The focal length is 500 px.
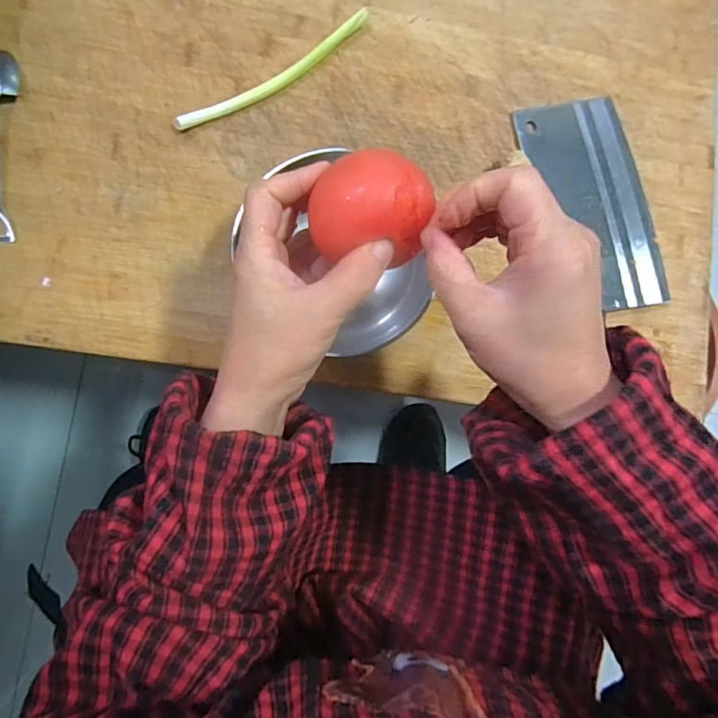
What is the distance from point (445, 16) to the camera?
44.0 cm

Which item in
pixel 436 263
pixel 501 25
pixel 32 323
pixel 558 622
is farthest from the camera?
pixel 501 25

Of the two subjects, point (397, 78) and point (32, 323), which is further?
point (397, 78)

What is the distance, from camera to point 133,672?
0.780ft

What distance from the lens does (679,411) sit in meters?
0.240

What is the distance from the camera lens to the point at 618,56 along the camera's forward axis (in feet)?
1.560

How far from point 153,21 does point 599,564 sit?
1.608ft

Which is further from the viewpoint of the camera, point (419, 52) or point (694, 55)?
point (694, 55)

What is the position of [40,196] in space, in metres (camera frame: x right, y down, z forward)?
(-0.244, -0.125, 0.351)

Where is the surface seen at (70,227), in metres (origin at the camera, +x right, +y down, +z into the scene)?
(-0.222, -0.101, 0.356)

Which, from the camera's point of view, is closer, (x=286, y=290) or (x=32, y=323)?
(x=286, y=290)

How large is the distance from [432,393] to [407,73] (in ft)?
0.905

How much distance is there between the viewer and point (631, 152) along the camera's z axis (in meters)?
0.470

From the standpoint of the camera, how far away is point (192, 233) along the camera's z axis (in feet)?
1.233

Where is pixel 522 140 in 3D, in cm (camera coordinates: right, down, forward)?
(14.1, -19.3, 44.5)

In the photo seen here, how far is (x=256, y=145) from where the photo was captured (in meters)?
0.392

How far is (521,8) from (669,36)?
5.89 inches

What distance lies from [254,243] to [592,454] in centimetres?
18.3

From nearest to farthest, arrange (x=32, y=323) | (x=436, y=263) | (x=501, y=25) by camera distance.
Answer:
(x=436, y=263) < (x=32, y=323) < (x=501, y=25)

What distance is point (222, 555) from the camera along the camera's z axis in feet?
0.794

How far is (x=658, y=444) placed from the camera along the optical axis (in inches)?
9.32

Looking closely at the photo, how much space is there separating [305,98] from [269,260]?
22.8cm
